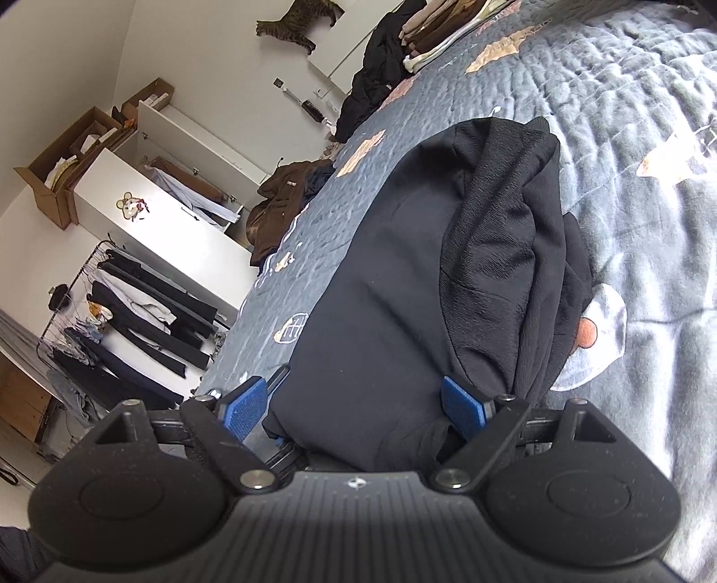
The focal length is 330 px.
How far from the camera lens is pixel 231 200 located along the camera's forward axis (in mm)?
2279

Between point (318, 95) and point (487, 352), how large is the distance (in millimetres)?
2134

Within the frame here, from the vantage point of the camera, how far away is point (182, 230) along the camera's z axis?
6.267 feet

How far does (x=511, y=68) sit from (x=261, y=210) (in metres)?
1.320

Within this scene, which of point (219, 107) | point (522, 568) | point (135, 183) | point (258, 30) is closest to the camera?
point (522, 568)

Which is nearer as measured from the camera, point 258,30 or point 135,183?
point 258,30

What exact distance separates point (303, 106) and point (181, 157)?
3.144 feet

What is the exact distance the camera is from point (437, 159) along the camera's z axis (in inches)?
10.32

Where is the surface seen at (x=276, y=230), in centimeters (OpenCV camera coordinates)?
(-33.5, -31.1, 136.3)

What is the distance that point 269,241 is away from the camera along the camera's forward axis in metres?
1.389

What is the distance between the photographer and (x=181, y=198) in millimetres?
2110

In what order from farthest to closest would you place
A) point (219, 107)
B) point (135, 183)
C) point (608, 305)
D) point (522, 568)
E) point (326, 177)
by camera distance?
1. point (219, 107)
2. point (135, 183)
3. point (326, 177)
4. point (608, 305)
5. point (522, 568)

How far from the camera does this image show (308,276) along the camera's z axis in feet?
1.961

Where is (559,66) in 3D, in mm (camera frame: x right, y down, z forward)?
(275, -323, 307)

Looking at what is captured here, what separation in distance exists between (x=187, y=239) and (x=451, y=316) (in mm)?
2130

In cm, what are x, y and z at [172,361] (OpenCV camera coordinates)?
(-129.3, 39.7, 208.8)

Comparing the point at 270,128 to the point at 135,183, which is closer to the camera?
the point at 135,183

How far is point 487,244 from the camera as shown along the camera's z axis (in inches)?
6.45

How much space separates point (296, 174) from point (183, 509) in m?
1.525

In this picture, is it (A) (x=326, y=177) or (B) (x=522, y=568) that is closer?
(B) (x=522, y=568)

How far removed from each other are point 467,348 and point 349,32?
6.166 ft

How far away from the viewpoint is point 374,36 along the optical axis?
3.628 ft

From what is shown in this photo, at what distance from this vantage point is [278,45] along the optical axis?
60.69 inches
